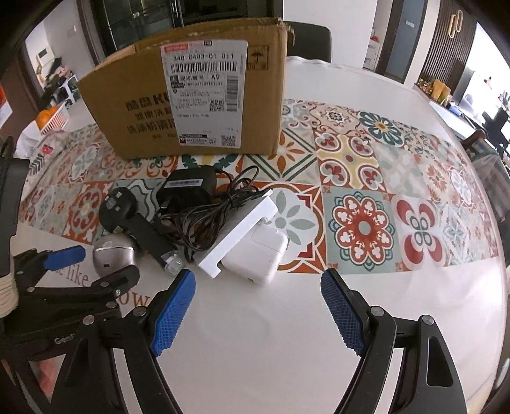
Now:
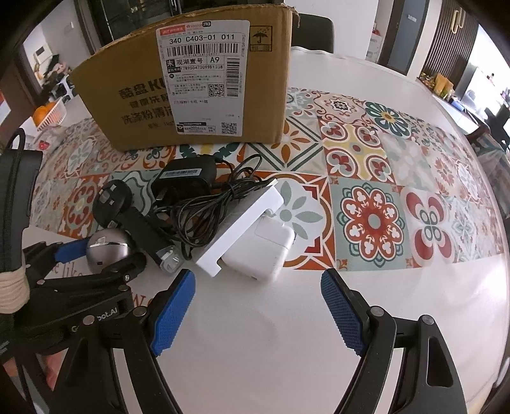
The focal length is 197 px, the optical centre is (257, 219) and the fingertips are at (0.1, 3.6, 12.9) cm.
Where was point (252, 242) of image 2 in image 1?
[249, 247]
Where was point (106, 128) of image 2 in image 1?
[111, 137]
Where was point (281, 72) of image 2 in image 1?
[276, 89]
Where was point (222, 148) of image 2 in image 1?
[221, 159]
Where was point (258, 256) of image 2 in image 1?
[255, 260]
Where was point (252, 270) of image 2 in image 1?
[249, 272]
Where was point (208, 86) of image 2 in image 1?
[209, 101]
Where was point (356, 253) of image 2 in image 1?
[347, 258]
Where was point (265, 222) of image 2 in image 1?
[261, 228]
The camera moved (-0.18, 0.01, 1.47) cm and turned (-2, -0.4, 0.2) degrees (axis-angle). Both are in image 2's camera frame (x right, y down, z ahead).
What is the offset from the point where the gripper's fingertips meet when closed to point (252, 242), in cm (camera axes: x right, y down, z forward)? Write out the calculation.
Same point in image 1: (249, 247)
Lens distortion: small
Without the rotation = (249, 247) rotated by (2, 0.4, -0.2) degrees = (250, 240)
Disparity in x = 250 - 252 = -2 px, too small to triangulate
Estimated depth ≈ 13.7 cm
Right of the camera = (x - centre x) · depth / focal length = (252 - 257) · 13.7 / 197 = -0.3 cm
Down from the camera = (y - centre y) · depth / focal length = (242 - 219) · 13.7 / 197 = 1.6 cm
Offset = (right, down, depth) - fingertips = (-0.3, 1.6, 13.7) - (0.1, 3.6, 12.9) = (-0.4, -2.0, 0.8) cm
Between the fingers? maybe
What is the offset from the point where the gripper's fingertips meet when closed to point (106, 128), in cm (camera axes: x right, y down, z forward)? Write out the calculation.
Same point in image 1: (111, 137)
Lens distortion: too large to triangulate
Estimated depth ≈ 17.3 cm
Right of the camera ≈ -19.1 cm
Down from the camera ≈ -11.5 cm
Offset = (right, down, depth) - fingertips = (-19.1, -11.5, 17.3) - (0.1, 3.6, 12.9) = (-19.2, -15.1, 4.4) cm
Between the fingers? no
